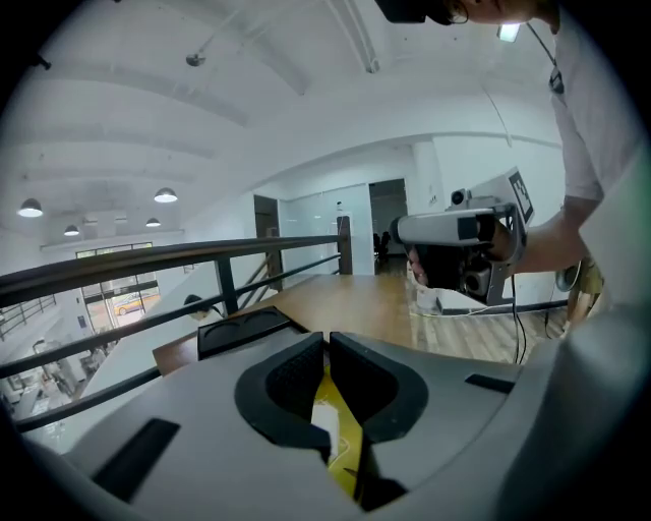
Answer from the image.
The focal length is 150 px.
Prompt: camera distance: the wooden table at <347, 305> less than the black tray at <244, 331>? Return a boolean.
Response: false

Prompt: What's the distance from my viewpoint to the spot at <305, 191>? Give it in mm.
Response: 5029

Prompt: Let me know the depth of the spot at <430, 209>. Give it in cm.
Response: 243.5

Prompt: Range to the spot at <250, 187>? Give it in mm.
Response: 3234

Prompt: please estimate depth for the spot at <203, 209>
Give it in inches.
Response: 170.8

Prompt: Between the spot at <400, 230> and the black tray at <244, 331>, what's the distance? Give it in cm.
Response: 34.0

